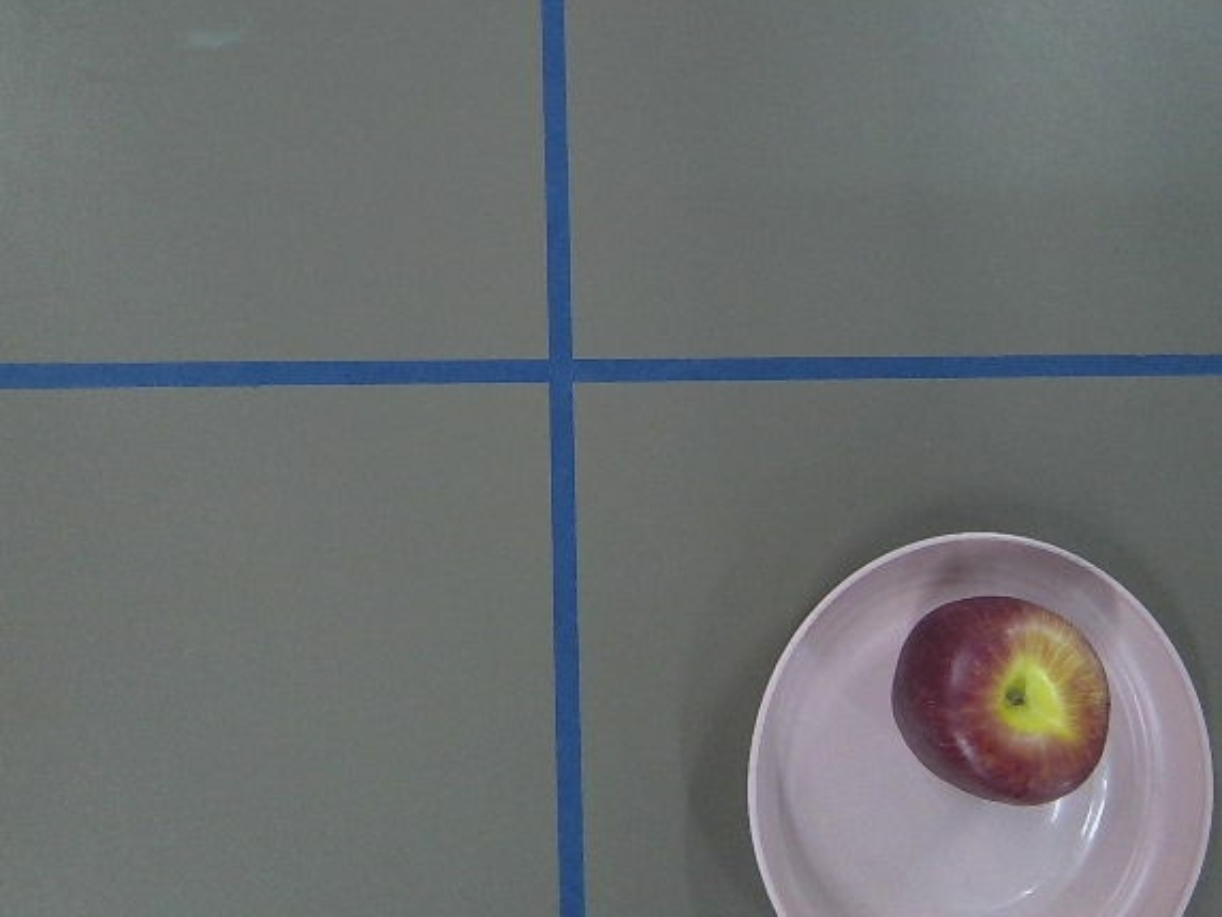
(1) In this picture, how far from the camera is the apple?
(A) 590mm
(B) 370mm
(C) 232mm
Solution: B
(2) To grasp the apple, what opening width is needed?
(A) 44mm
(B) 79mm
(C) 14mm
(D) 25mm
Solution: B
